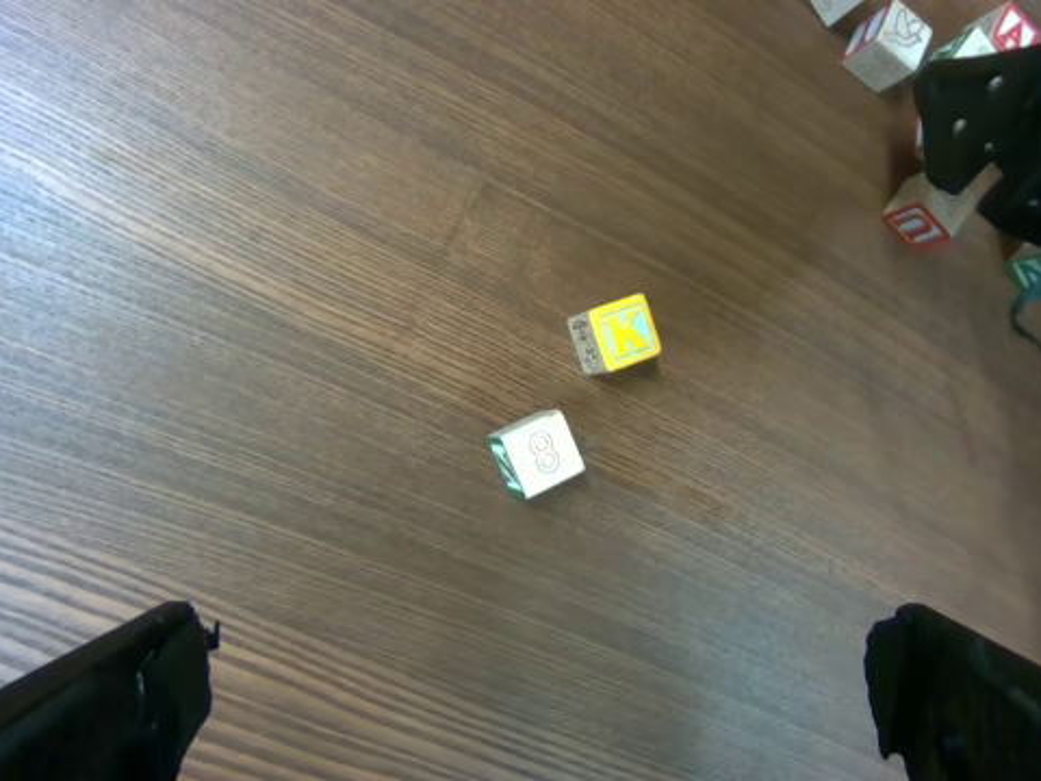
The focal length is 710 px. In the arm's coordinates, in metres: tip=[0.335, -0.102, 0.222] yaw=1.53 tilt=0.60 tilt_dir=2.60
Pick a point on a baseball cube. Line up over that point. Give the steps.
Baseball cube: at (538, 458)
Going straight down, the gripper lands at: (386, 497)
Gap right in the image ≈ 0.061 m
Gap up in the image ≈ 0.018 m
Image right, in the arm's axes = (cos(yaw), sin(yaw)) = (cos(1.53), sin(1.53)) = (0.041, 0.999)
Image up, in the arm's axes = (-sin(yaw), cos(yaw)) = (-0.999, 0.041)
Move = gap right × image right + gap up × image up = 0.061 × (0.041, 0.999) + 0.018 × (-0.999, 0.041) = (-0.015, 0.062) m
Target = tip + move = (0.335, -0.102) + (-0.015, 0.062) = (0.320, -0.040) m
Length of the move = √((-0.015)² + 0.062²) = 0.064 m
Lined up already (within 0.02 m)? 0.064 ≥ 0.02, so no
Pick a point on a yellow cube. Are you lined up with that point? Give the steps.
Yellow cube: at (617, 339)
Going straight down, the gripper lands at: (386, 497)
Gap right in the image ≈ 0.098 m
Gap up in the image ≈ 0.072 m
Image right, in the arm's axes = (cos(yaw), sin(yaw)) = (cos(1.53), sin(1.53)) = (0.041, 0.999)
Image up, in the arm's axes = (-sin(yaw), cos(yaw)) = (-0.999, 0.041)
Move = gap right × image right + gap up × image up = 0.098 × (0.041, 0.999) + 0.072 × (-0.999, 0.041) = (-0.068, 0.101) m
Target = tip + move = (0.335, -0.102) + (-0.068, 0.101) = (0.267, -0.001) m
Length of the move = √((-0.068)² + 0.101²) = 0.122 m
Lined up (within 0.02 m)? 0.122 ≥ 0.02, so no
